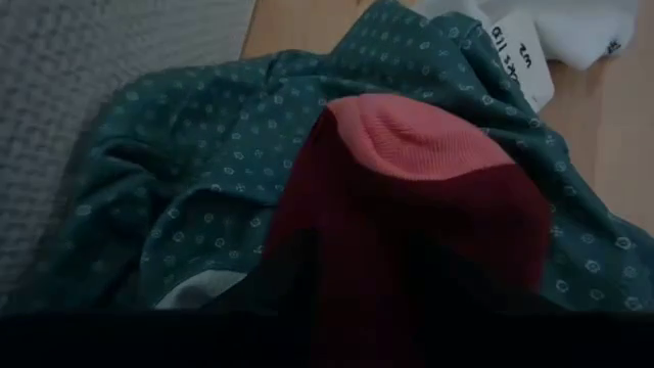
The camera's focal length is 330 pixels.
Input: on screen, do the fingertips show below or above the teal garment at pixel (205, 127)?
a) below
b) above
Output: a) below
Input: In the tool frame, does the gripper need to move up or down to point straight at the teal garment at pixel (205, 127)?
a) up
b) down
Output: a) up
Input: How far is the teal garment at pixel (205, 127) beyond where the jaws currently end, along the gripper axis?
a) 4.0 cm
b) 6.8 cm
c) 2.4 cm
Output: c) 2.4 cm
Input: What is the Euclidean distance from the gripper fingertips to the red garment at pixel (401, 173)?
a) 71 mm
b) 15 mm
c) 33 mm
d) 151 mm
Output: c) 33 mm
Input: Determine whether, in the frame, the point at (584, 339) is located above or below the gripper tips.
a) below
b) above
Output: a) below
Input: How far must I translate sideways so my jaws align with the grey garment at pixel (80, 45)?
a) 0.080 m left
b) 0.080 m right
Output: a) 0.080 m left
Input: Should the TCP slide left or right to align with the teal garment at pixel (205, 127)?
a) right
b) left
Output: b) left
